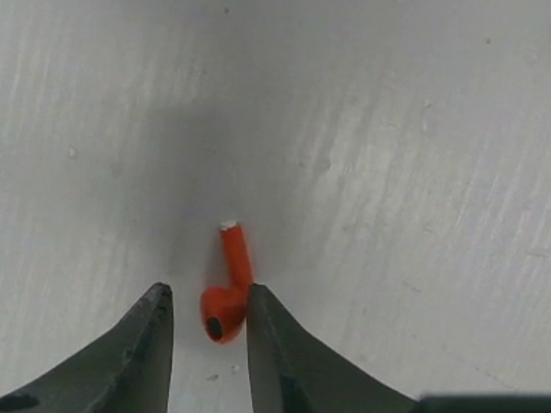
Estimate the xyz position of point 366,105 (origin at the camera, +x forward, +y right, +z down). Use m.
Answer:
(0.150, 0.023, -0.026)

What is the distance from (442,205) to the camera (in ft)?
0.52

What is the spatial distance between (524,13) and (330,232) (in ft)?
0.24

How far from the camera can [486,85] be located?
0.495 feet

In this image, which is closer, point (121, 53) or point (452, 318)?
point (121, 53)

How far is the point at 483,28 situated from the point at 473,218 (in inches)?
1.91

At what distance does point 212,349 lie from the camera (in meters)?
0.16

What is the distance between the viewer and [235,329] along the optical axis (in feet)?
0.52

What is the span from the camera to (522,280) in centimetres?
16.4

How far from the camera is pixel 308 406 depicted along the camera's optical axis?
0.07 meters

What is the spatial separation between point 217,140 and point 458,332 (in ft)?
0.29

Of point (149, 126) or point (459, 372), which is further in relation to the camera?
point (459, 372)

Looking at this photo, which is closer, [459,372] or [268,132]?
[268,132]

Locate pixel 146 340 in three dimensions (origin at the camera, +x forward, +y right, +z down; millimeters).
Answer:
(99, -23, 24)

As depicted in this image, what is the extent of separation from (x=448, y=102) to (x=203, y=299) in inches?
3.27

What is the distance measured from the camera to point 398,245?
15.9 cm

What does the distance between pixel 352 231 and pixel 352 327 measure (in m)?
0.03

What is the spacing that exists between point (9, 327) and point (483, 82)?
5.73 inches

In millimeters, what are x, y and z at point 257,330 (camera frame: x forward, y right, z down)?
(121, -4, 27)

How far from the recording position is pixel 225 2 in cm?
14.1

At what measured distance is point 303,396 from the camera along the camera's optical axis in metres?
0.08
